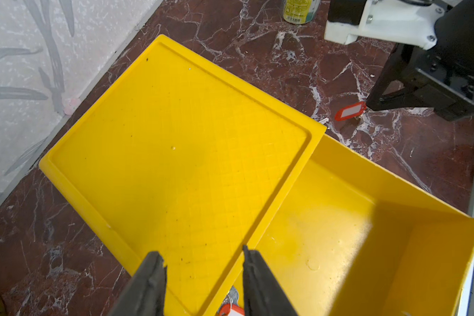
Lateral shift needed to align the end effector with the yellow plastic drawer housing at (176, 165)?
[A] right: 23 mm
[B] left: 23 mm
[B] left: 23 mm
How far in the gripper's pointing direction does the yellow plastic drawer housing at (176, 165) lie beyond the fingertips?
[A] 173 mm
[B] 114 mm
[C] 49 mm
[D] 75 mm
[B] 114 mm
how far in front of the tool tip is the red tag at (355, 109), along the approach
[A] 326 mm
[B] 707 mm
[A] 326 mm
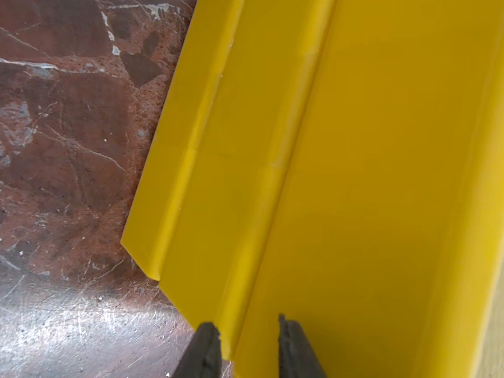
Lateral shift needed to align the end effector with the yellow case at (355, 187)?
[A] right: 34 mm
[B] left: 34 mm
[A] right: 34 mm
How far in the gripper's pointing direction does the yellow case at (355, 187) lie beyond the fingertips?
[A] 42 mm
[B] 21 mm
[B] 21 mm
